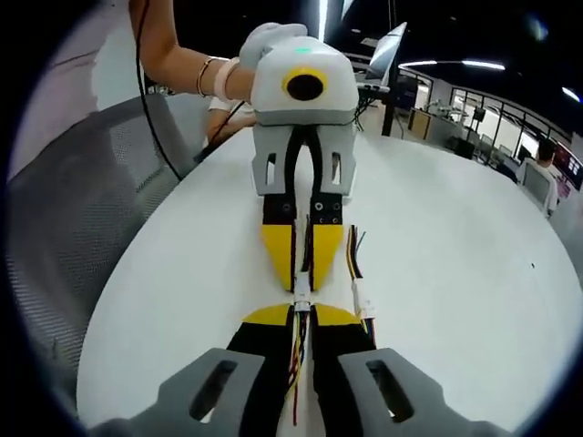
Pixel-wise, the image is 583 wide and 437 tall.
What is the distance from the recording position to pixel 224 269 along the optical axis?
145mm

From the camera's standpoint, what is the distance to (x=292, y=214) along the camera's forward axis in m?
0.129

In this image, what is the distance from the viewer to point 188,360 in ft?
0.278

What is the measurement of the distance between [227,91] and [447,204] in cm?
35.1

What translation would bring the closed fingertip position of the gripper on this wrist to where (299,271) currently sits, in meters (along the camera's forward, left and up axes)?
(0.013, 0.010, 0.018)

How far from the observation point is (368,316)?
4.26 inches

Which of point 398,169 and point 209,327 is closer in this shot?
point 209,327

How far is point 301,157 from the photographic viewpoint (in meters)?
0.320

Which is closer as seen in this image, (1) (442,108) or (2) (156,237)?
(2) (156,237)

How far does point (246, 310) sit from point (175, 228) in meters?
0.127

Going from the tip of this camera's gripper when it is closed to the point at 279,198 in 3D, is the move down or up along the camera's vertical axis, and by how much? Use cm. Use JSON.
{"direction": "up", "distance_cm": 7.1}

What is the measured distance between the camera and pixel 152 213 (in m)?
0.197

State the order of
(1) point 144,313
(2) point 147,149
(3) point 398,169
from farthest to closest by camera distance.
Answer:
(3) point 398,169 > (2) point 147,149 > (1) point 144,313

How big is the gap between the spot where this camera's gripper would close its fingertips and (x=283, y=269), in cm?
3.1

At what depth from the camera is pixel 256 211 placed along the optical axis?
0.662ft

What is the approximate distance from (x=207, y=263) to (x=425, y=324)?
0.182 metres

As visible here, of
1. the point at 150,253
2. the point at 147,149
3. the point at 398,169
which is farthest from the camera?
the point at 398,169

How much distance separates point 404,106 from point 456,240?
569.9cm

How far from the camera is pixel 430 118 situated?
3112mm

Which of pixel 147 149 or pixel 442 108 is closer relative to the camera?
pixel 147 149

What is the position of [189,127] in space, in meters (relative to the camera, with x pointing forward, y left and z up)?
(0.673, 0.478, 0.409)

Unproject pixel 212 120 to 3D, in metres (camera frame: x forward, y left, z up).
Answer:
(0.703, 0.376, 0.443)

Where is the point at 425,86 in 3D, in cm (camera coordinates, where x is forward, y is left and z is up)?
(365.1, -374.3, 394.3)

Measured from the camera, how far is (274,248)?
0.127 m

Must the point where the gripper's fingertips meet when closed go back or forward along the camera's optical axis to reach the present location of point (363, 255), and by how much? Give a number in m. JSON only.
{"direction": "forward", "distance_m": 0.032}

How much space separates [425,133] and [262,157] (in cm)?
483.8

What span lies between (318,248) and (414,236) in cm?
12.1
